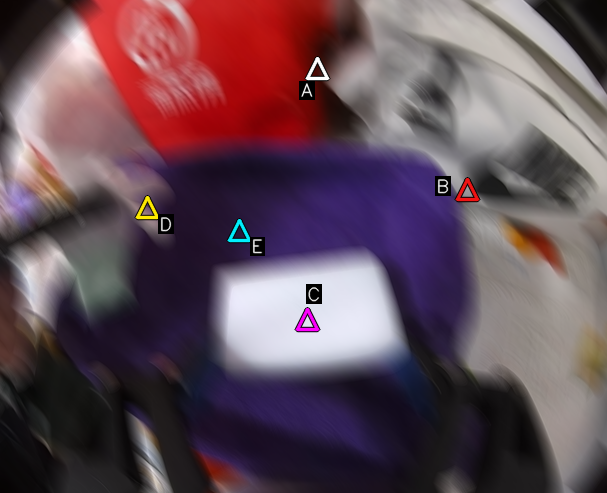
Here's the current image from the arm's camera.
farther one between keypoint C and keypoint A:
keypoint A
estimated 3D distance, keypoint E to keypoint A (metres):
0.154
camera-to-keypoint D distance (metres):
0.199
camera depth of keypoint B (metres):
0.145
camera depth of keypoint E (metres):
0.174
